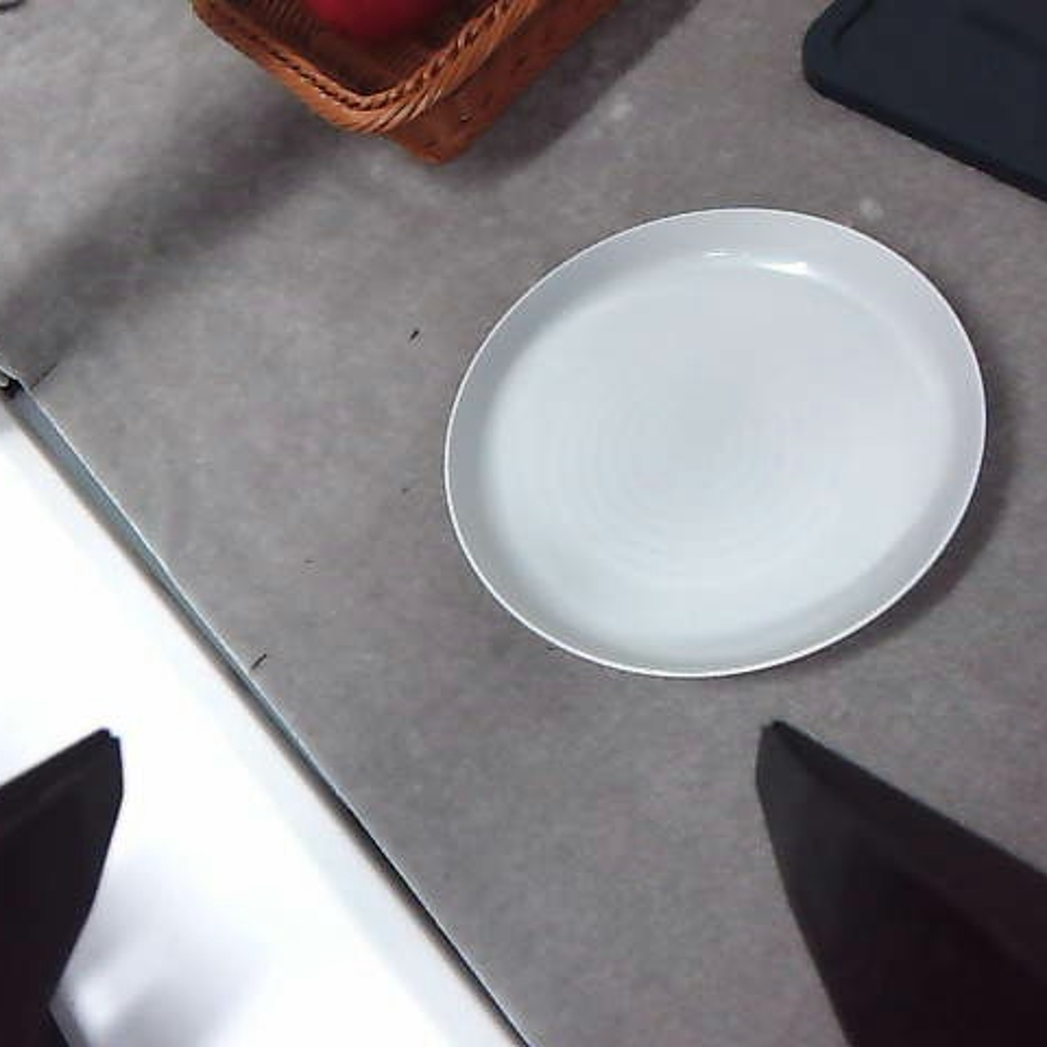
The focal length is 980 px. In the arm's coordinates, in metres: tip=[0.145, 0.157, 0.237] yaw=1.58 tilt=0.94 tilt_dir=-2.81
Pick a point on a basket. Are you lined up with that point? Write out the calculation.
Basket: pixel (424, 75)
Spot straight below the gripper: (718, 938)
Offset right in the picture ≈ -0.066 m
Offset up in the picture ≈ 0.323 m
Picture right, in the arm's axes = (cos(yaw), sin(yaw)) = (cos(1.58), sin(1.58)) = (-0.009, 1.000)
Picture up, in the arm's axes = (-sin(yaw), cos(yaw)) = (-1.000, -0.009)
Move = offset right × picture right + offset up × picture up = -0.066 × (-0.009, 1.000) + 0.323 × (-1.000, -0.009) = (-0.322, -0.069) m
Goal = tip + move = (0.145, 0.157) + (-0.322, -0.069) = (-0.177, 0.088) m
Length of the move = √((-0.322)² + (-0.069)²) = 0.329 m
Lined up (within 0.02 m)? 0.329 ≥ 0.02, so no
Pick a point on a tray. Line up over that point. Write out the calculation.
Tray: pixel (1002, 90)
Spot straight below the gripper: (718, 938)
Offset right in the picture ≈ 0.144 m
Offset up in the picture ≈ 0.289 m
Picture right, in the arm's axes = (cos(yaw), sin(yaw)) = (cos(1.58), sin(1.58)) = (-0.009, 1.000)
Picture up, in the arm's axes = (-sin(yaw), cos(yaw)) = (-1.000, -0.009)
Move = offset right × picture right + offset up × picture up = 0.144 × (-0.009, 1.000) + 0.289 × (-1.000, -0.009) = (-0.290, 0.141) m
Goal = tip + move = (0.145, 0.157) + (-0.290, 0.141) = (-0.145, 0.298) m
Length of the move = √((-0.290)² + 0.141²) = 0.322 m
Lined up to begin with (within 0.02 m)? 0.322 ≥ 0.02, so no
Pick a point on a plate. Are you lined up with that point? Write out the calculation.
Plate: pixel (718, 437)
Spot straight below the gripper: (718, 938)
Offset right in the picture ≈ 0.024 m
Offset up in the picture ≈ 0.168 m
Picture right, in the arm's axes = (cos(yaw), sin(yaw)) = (cos(1.58), sin(1.58)) = (-0.009, 1.000)
Picture up, in the arm's axes = (-sin(yaw), cos(yaw)) = (-1.000, -0.009)
Move = offset right × picture right + offset up × picture up = 0.024 × (-0.009, 1.000) + 0.168 × (-1.000, -0.009) = (-0.168, 0.022) m
Goal = tip + move = (0.145, 0.157) + (-0.168, 0.022) = (-0.023, 0.179) m
Length of the move = √((-0.168)² + 0.022²) = 0.169 m
Lined up (within 0.02 m)? 0.169 ≥ 0.02, so no
